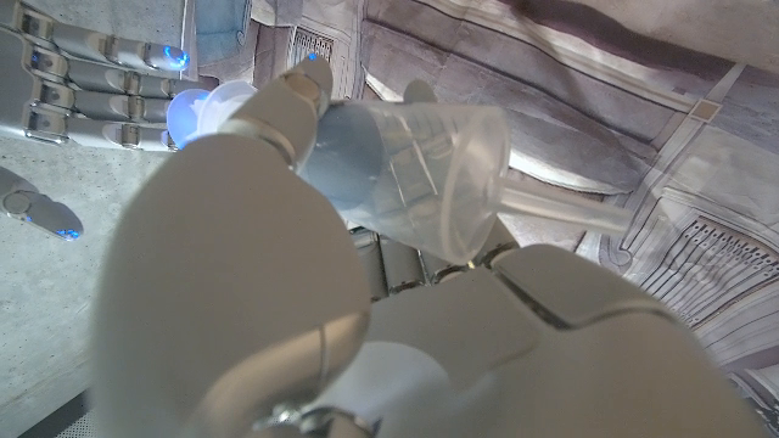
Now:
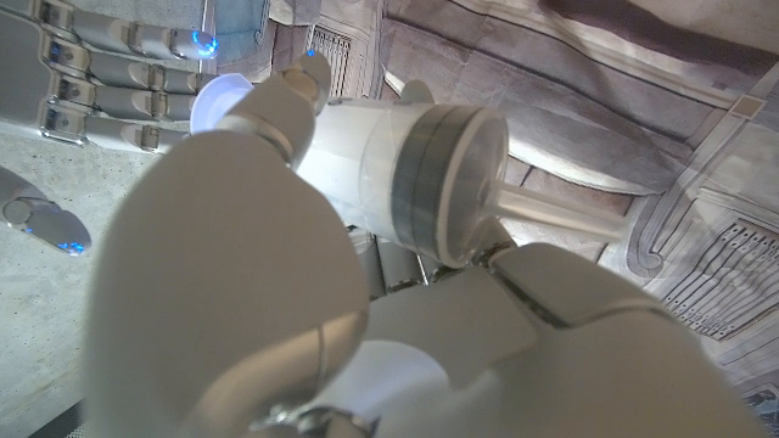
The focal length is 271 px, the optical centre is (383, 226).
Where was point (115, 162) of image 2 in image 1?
[91, 163]
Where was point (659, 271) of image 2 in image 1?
[628, 267]
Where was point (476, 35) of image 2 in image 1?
[453, 39]
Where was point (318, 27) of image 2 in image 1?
[300, 28]
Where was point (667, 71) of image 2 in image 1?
[632, 76]
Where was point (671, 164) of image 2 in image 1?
[638, 165]
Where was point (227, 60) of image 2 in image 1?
[208, 60]
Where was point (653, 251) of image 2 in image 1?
[622, 248]
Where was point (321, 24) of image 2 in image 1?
[303, 26]
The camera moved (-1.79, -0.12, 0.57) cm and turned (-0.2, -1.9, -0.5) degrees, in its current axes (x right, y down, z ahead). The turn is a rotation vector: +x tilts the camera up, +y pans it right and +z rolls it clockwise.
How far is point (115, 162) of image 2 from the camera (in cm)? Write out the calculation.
Same point in image 1: (91, 163)
Lens distortion: small
With the camera's turn undone = (91, 163) rotated by (0.2, 1.9, 0.5) degrees = (110, 162)
Disparity in x = 110 − 115 = -5 px, too small to triangulate
Estimated depth ≈ 72.1 cm
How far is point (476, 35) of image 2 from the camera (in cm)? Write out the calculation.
Same point in image 1: (453, 39)
Lens distortion: small, but non-square pixels can throw off triangulation
Estimated depth ≈ 44.7 cm
